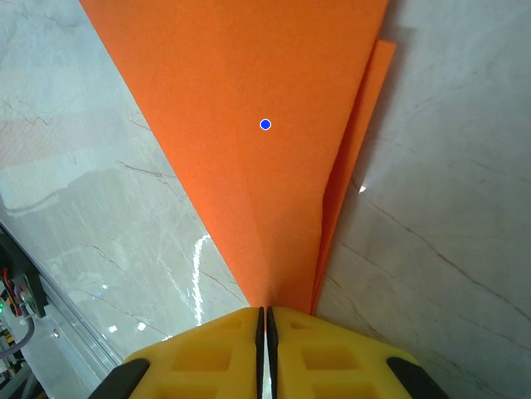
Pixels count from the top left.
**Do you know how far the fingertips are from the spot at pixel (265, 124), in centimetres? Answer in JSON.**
{"answer_cm": 5.7}

